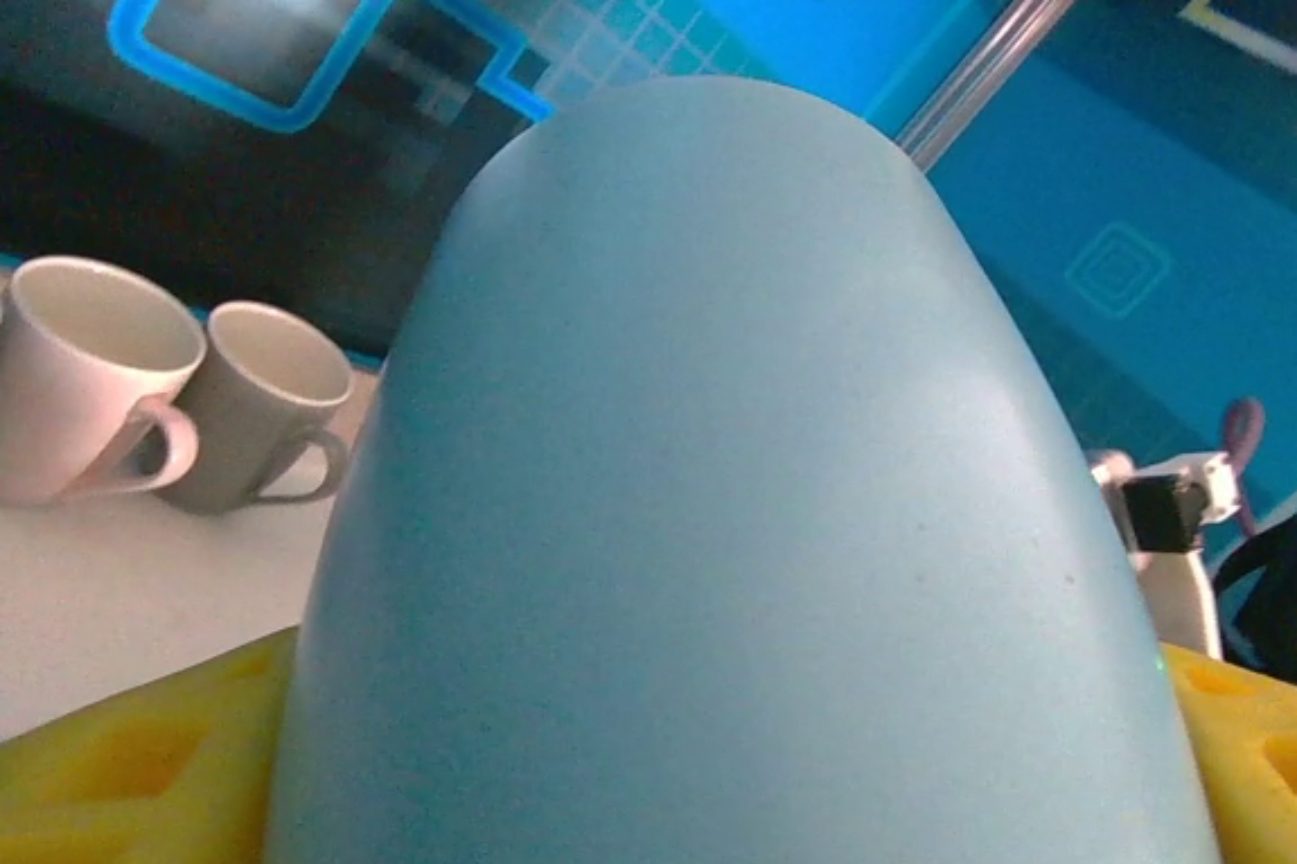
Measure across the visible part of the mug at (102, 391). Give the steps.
Real size ≈ 11.1 cm
Opposite edges: (102, 262), (102, 492)
Apparent size = 492 - 262 = 230 px
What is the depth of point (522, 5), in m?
0.646
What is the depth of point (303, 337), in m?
0.504
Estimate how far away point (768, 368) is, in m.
0.066
